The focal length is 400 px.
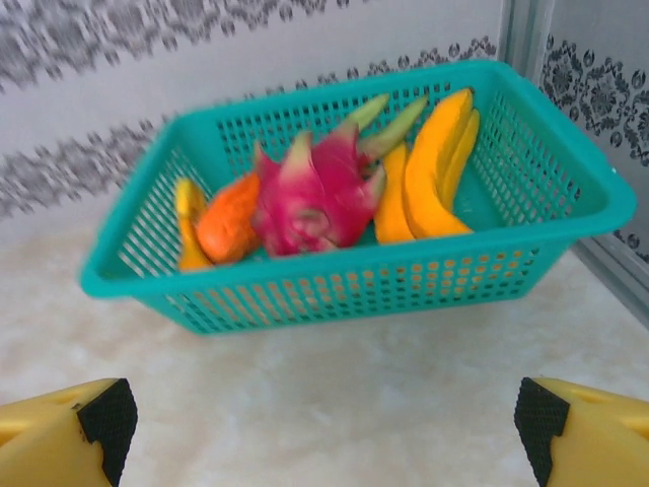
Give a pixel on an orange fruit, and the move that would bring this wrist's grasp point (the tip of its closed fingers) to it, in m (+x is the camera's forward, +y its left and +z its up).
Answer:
(228, 218), offset (0.267, 0.087, 0.062)

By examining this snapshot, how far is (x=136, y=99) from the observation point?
425mm

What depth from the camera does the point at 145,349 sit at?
0.34 metres

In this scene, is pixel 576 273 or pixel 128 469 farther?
pixel 576 273

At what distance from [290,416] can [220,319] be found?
90mm

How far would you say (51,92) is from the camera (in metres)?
0.41

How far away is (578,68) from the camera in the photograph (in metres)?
0.39

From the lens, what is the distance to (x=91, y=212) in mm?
499

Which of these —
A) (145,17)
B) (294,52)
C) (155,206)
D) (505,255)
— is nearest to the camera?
(505,255)

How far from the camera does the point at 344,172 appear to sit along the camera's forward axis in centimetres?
32.2

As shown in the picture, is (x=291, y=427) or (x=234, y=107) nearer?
(x=291, y=427)

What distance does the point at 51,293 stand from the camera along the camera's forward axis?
0.42m

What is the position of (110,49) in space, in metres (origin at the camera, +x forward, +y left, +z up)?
(0.390, 0.212, 0.196)

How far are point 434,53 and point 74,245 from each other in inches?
18.84

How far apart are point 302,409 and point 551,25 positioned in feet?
1.46

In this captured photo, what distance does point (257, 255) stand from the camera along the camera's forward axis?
38.3 cm

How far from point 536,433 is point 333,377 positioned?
217mm

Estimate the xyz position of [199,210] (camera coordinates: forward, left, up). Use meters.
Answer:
(0.361, 0.113, 0.034)
